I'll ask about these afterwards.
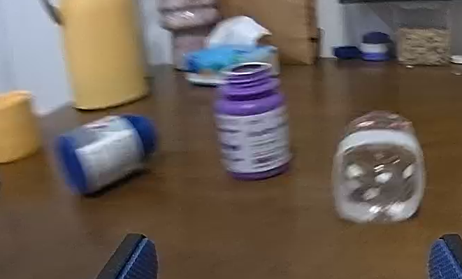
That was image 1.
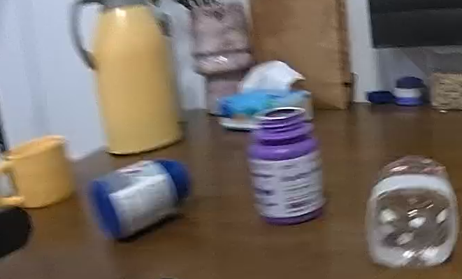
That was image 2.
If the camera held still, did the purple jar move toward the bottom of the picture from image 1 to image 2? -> Yes.
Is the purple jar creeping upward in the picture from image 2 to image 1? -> Yes.
